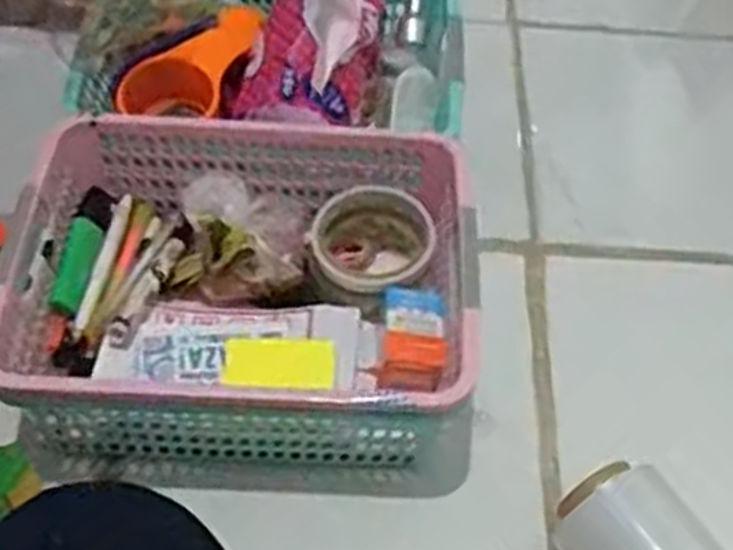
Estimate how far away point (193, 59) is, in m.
0.790
